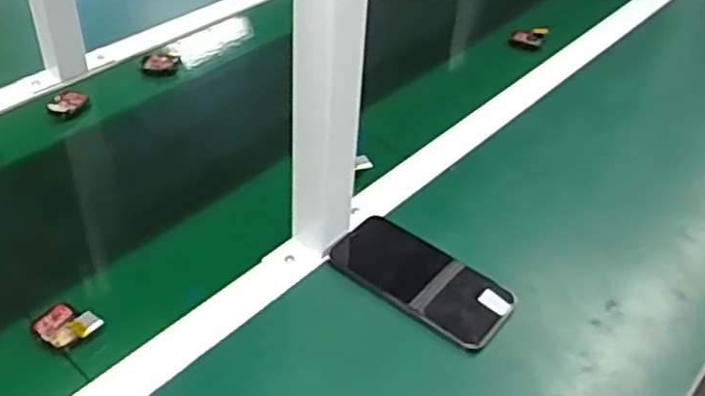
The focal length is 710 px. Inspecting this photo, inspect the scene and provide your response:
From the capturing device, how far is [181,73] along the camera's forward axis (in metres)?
0.88

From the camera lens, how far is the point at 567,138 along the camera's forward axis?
841mm

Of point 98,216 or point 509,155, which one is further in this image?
point 98,216

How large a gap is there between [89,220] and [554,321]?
26.63 inches

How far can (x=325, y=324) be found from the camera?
1.916 feet

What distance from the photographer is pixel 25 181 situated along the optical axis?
46.07 inches

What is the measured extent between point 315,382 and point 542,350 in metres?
0.19

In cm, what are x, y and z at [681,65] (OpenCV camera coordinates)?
(47.0, -19.2, 104.9)

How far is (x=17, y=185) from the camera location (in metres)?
1.17

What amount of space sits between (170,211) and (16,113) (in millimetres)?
322

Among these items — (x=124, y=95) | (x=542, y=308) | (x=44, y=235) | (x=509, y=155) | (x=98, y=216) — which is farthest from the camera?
(x=44, y=235)

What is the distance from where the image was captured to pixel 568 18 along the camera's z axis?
1085mm

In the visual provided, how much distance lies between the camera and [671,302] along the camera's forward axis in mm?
630

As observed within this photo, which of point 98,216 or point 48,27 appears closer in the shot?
point 48,27

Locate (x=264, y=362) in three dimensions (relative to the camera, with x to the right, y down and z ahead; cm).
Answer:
(-6.9, 12.8, 55.7)

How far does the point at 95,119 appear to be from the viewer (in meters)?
0.91

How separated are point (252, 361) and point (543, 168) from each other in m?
0.39

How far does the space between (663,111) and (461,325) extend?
19.79 inches

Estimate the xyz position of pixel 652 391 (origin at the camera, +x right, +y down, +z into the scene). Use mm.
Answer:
(227, 147, 565)

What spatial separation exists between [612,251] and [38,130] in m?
0.61

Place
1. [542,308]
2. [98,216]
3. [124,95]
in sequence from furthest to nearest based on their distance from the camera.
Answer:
[98,216] → [124,95] → [542,308]

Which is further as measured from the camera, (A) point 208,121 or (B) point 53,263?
(B) point 53,263

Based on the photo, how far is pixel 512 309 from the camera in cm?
60.5
